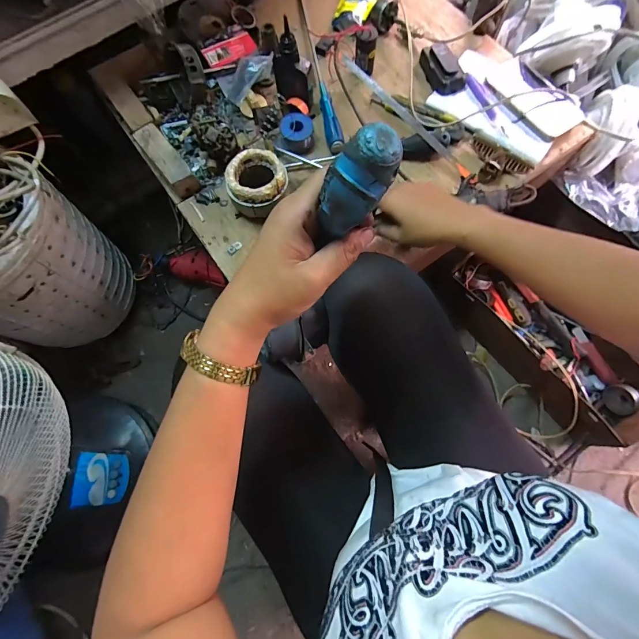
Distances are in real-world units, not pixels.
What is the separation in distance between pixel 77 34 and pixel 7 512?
2.303 feet

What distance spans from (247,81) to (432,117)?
310 millimetres

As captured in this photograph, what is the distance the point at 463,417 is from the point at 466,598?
24.5 centimetres

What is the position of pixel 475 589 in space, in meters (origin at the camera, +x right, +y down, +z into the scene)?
(0.086, 0.149, 0.189)

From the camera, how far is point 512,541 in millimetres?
217

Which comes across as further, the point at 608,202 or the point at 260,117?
the point at 608,202

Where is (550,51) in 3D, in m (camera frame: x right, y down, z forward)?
(0.382, -0.443, 0.566)

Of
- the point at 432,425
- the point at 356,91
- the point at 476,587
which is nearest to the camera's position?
the point at 476,587

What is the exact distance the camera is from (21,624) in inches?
22.81

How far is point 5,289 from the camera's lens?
1.696 ft

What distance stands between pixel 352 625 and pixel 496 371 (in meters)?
0.725

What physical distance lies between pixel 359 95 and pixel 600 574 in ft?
2.238

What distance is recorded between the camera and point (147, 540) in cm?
22.6

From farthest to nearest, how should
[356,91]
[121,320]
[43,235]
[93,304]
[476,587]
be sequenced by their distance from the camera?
1. [121,320]
2. [93,304]
3. [356,91]
4. [43,235]
5. [476,587]

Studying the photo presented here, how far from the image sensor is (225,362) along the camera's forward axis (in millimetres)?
230

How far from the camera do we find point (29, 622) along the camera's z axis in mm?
589

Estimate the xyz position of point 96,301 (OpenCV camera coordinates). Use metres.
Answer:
(-0.453, -0.036, 0.697)

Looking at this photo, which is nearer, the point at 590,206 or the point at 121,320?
the point at 590,206

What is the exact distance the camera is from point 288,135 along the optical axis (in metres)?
0.548

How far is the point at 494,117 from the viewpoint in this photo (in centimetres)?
56.2

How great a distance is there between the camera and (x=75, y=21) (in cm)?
54.2

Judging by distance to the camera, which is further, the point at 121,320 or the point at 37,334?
the point at 121,320

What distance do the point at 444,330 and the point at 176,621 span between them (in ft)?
1.183
